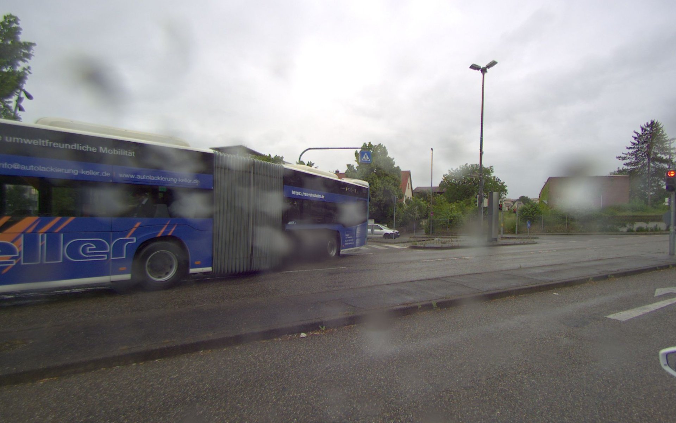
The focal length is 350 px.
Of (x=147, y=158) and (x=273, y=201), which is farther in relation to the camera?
(x=273, y=201)

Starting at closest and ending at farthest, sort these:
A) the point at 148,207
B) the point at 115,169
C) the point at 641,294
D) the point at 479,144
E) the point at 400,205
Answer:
the point at 115,169, the point at 641,294, the point at 148,207, the point at 479,144, the point at 400,205

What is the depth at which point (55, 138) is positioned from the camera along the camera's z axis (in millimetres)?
5682

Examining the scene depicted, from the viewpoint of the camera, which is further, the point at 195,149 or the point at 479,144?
the point at 479,144

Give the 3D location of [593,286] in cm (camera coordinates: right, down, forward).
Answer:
(534, 148, 733)

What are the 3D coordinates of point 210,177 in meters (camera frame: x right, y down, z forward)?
(-2.83, -0.76, 7.55)

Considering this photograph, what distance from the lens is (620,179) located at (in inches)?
2640

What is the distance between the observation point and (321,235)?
11348 mm

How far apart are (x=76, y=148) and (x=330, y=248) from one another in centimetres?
783

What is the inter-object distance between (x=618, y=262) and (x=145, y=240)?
12.3m

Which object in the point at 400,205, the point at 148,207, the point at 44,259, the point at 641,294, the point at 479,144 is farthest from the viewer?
the point at 400,205

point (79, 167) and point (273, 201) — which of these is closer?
point (79, 167)

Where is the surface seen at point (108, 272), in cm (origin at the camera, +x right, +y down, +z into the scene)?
(-417, 102, 625)

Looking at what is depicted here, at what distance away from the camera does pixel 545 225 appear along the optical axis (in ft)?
128

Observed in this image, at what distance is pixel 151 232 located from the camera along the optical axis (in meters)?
6.74

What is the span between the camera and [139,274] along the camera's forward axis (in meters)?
6.59

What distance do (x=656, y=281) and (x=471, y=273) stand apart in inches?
171

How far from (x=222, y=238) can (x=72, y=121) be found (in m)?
3.40

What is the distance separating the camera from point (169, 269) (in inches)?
286

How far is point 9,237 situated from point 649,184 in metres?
100

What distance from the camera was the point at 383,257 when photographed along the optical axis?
39.6ft

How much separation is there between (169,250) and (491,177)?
3180 inches

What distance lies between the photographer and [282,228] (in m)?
9.28
